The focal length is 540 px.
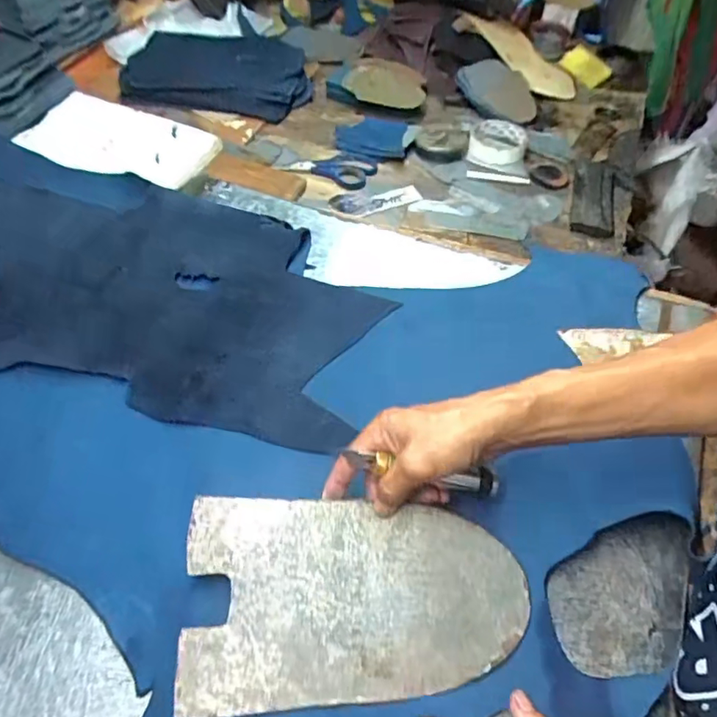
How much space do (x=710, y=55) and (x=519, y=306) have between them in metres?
0.839

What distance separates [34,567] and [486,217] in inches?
25.05

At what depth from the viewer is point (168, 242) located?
61.7 centimetres

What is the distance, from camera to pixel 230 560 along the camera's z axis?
413 mm

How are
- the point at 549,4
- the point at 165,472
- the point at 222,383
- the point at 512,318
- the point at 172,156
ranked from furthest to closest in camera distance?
the point at 549,4 → the point at 172,156 → the point at 512,318 → the point at 222,383 → the point at 165,472

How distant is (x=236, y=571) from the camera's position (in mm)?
411

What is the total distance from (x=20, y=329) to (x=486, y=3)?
947 mm

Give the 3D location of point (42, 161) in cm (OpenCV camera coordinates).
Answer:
(-41.6, -26.0, 71.0)

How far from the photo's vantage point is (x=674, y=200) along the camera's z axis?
1032 millimetres

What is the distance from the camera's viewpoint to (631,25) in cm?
113.5

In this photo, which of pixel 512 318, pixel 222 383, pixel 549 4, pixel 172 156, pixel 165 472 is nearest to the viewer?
pixel 165 472

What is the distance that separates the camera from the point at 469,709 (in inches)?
14.67

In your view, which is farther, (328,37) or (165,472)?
(328,37)

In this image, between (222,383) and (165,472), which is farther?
(222,383)

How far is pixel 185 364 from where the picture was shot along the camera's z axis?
54.7 centimetres

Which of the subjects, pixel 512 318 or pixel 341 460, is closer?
pixel 341 460

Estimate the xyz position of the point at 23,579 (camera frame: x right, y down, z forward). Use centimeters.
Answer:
(-26.8, 17.6, 43.0)

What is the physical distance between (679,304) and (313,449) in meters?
0.417

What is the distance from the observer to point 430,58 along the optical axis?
95.3 cm

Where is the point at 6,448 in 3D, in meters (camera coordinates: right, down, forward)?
(-0.319, 0.082, 0.489)

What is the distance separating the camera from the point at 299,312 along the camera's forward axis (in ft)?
1.949

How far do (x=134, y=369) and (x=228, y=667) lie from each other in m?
0.290
